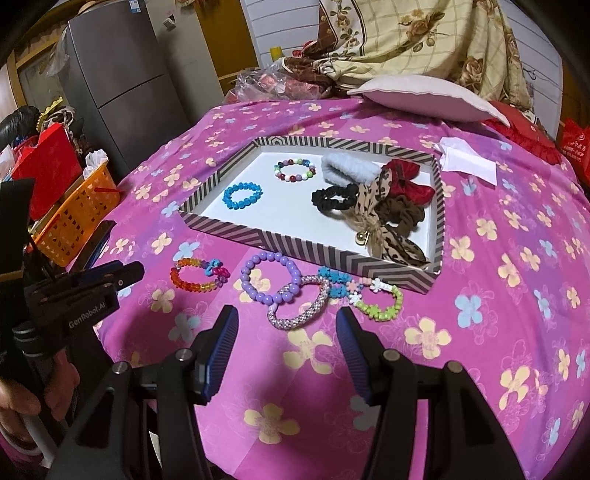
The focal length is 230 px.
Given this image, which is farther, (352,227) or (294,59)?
(294,59)

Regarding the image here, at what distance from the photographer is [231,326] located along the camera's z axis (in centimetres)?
10.1

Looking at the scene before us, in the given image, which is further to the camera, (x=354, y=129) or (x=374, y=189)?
(x=354, y=129)

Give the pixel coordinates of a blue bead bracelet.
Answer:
[242,195]

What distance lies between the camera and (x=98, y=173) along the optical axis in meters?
0.387

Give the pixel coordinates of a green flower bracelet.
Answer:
(379,304)

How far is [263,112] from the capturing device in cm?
66.6

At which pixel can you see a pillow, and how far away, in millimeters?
(423, 98), 361 millimeters

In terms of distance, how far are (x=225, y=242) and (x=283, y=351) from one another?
0.536 ft

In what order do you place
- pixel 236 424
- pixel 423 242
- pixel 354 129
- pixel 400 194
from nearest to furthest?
pixel 236 424 < pixel 423 242 < pixel 400 194 < pixel 354 129

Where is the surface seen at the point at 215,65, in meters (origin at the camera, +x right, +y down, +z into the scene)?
(-0.459, -1.234, 1.061)

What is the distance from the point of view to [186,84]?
1.256 m

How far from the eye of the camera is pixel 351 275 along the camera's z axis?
218 millimetres

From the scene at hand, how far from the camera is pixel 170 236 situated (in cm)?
32.5

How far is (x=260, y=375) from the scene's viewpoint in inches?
6.95

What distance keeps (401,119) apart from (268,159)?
1.245ft

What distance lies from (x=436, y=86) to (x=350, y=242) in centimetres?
49.3

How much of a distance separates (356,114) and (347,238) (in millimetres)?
450

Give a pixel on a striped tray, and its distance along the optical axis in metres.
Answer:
[280, 242], 0.232 metres

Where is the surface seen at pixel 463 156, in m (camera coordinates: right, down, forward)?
(0.324, -0.174, 0.285)

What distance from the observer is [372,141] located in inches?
15.46

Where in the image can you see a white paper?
[466, 160]

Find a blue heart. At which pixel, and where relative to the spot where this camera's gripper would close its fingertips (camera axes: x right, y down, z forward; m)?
[213, 263], offset (-0.087, -0.023, 0.135)
